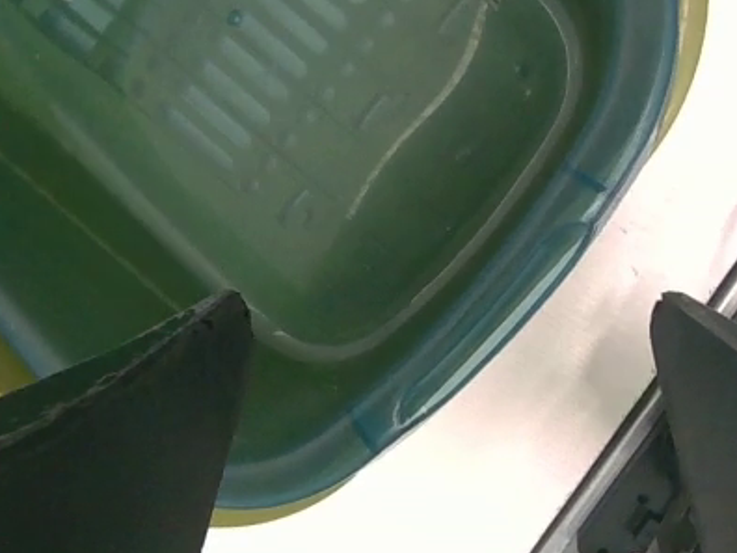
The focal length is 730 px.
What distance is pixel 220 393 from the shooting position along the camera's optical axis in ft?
0.453

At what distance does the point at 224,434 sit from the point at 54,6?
328 millimetres

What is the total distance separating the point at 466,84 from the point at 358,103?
0.056m

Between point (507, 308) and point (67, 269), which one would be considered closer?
point (507, 308)

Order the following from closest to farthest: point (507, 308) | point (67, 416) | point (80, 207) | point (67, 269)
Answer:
point (67, 416), point (507, 308), point (67, 269), point (80, 207)

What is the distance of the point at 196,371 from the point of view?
4.92 inches

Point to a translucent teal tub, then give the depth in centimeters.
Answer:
(289,71), 37.1 centimeters

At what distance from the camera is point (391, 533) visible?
0.437m

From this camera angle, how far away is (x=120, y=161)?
0.397 meters

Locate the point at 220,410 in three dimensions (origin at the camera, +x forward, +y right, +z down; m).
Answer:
(0.139, -0.027, 0.024)

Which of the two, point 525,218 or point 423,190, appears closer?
point 525,218

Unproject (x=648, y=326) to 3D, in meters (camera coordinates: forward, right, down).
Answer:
(0.378, 0.151, 0.027)

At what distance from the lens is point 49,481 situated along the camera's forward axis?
84 millimetres

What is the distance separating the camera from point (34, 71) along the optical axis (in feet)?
1.283

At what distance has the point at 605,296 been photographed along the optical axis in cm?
37.9

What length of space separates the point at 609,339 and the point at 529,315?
0.191 metres

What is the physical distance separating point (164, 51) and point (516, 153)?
0.189m

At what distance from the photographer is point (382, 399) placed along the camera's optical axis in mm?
222
